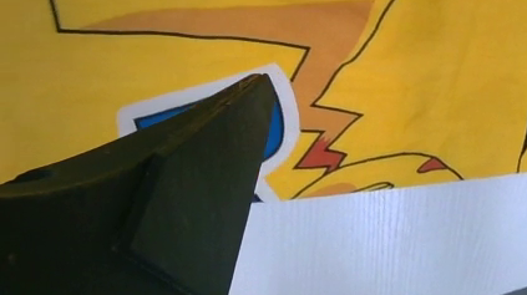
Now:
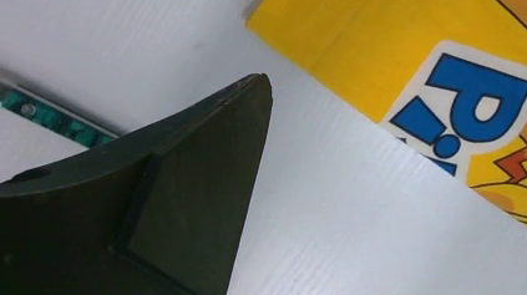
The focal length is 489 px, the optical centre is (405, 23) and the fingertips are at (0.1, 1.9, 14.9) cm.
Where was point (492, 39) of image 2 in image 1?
[184, 71]
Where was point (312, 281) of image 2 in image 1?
out of view
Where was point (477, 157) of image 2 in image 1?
[273, 174]
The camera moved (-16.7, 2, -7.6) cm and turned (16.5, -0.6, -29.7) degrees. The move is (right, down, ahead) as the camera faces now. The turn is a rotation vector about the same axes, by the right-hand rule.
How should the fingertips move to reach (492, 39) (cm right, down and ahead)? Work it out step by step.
Same point in image 1: (184, 71)
Lens distortion: small
With the camera's turn undone = (184, 71) rotated by (-16.5, 0.6, 29.7) degrees = (151, 91)
Shift in x = 151 - 492 = -341 px
Pixels from centre = 151 - 405 = -254 px
Depth = (focal length * move right - pixels from centre * move ahead) / shift = (489 * (-16.7) - (-254) * (-7.6)) / (-341) = (-8166.3 - 1930.4) / (-341) = -10096.7 / (-341) = 29.6 cm
Right of the camera = (x - centre x) * depth / focal length = (492 - 405) * 29.6 / 489 = 5.3 cm
Down from the camera = (y - centre y) * depth / focal length = (39 - 23) * 29.6 / 489 = 1.0 cm
Offset = (right, down, depth) - fingertips = (5.3, 1.0, 29.6) - (0.1, 1.9, 14.9) = (5.2, -0.9, 14.7) cm
Is that point where the fingertips would close? no
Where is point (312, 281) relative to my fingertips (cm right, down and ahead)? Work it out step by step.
Same point in image 1: out of view, so can't triangulate
Estimated depth: about 32.5 cm
Right of the camera: about -6.3 cm
Down from the camera: about 17.4 cm
Offset = (right, down, depth) - fingertips = (-6.3, 17.4, 32.5) - (0.1, 1.9, 14.9) = (-6.4, 15.5, 17.6) cm
Is that point where the fingertips would close? no
